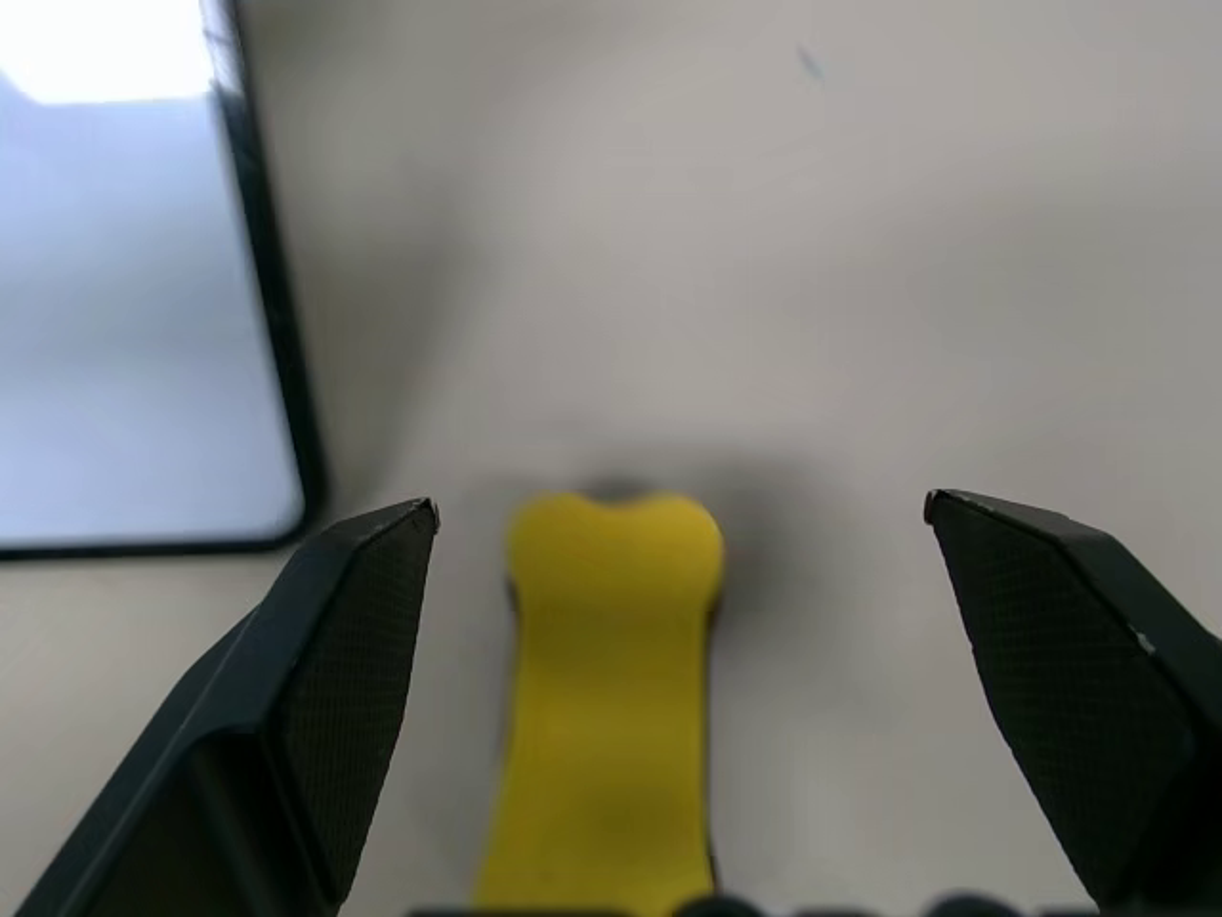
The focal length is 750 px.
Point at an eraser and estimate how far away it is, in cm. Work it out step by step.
Location: (611, 707)
Opposite edges: (511, 700), (705, 706)
Size in pixels = sqrt((705 - 511)^2 + (706 - 700)^2) = 194 px
Actual size ≈ 2.9 cm
Depth = focal length * actual size / size in pixels = 750 * 2.9 / 194 = 11.2 cm
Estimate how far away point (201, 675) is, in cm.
6.3
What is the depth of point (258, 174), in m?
0.10
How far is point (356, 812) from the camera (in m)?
0.07
